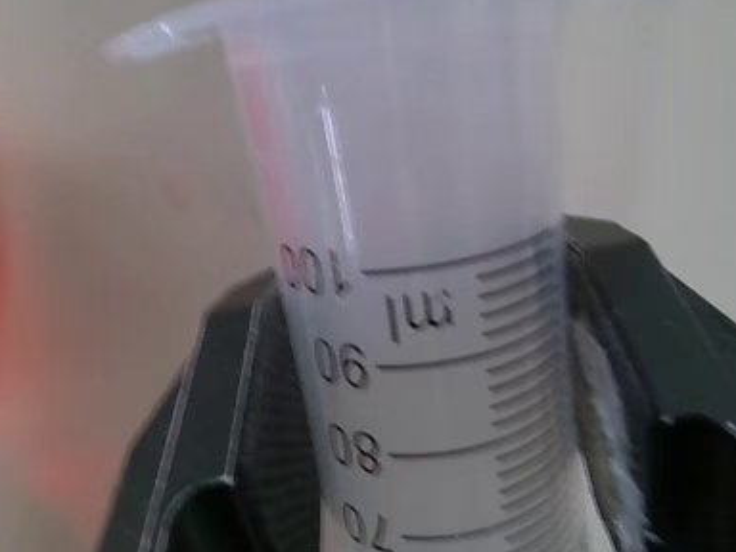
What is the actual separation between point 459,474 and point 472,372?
0.037 ft

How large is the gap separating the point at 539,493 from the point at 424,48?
48 millimetres

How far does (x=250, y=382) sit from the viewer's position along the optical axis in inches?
2.74

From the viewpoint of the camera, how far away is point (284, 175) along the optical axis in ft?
0.25

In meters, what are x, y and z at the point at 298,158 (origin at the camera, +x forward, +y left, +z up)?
(0.074, 0.007, 0.012)

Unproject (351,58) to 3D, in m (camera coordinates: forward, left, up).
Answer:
(0.070, 0.001, 0.020)

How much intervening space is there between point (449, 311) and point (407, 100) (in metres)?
0.02

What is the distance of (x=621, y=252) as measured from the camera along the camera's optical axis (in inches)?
2.99

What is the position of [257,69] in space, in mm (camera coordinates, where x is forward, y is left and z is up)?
(74, 11, 21)

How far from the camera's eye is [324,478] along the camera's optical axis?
3.27 inches

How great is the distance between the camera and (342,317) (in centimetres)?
7.7

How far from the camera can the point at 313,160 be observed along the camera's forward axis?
7.3 cm

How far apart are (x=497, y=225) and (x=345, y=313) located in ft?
0.06

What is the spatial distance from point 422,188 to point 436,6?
0.66 inches

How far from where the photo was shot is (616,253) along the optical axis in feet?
0.25

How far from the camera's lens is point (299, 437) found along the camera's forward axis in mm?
78

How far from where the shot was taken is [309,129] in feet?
0.24
